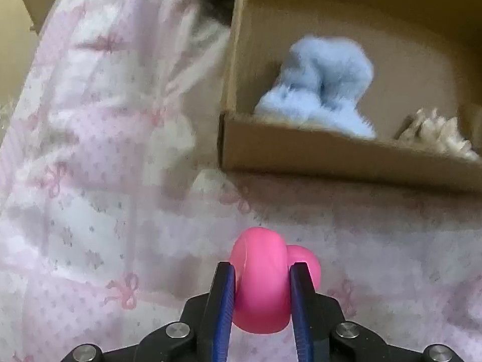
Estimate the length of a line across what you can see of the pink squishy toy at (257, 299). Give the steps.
Actual size ~ 4.0 cm
Edge pixels: (241, 329), (287, 245)
Size in the image = sqrt((287 - 241)**2 + (329 - 245)**2) = 96 px
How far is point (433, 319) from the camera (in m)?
0.182
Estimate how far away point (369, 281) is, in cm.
18.4
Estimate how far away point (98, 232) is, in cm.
17.0
